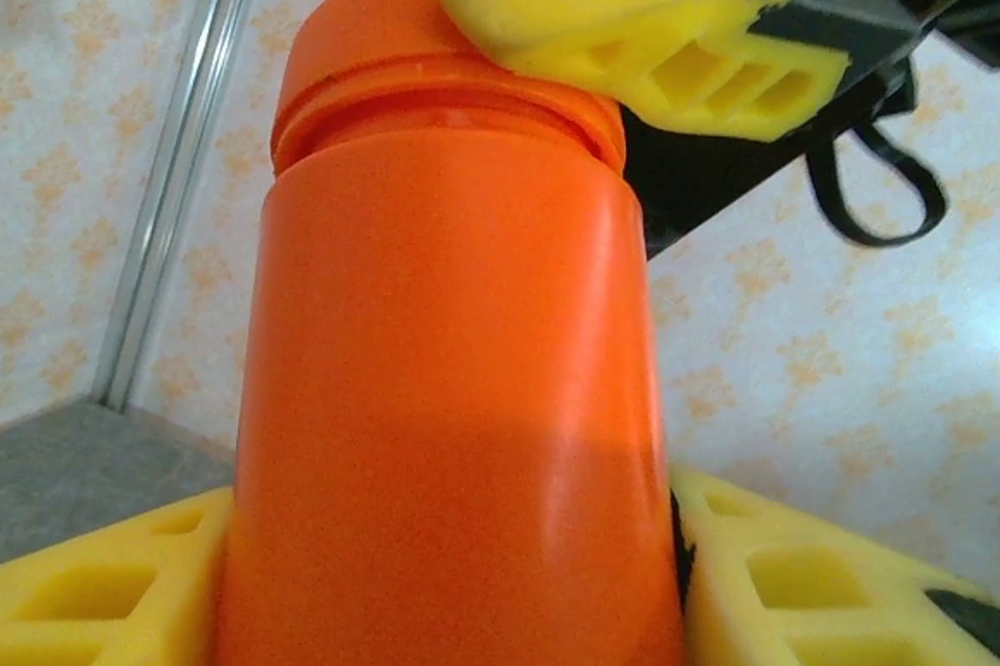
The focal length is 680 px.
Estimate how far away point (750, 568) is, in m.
0.067
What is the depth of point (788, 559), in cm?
6.8
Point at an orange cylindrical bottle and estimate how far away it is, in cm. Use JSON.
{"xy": [450, 489], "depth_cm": 6.1}
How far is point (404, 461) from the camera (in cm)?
6.2
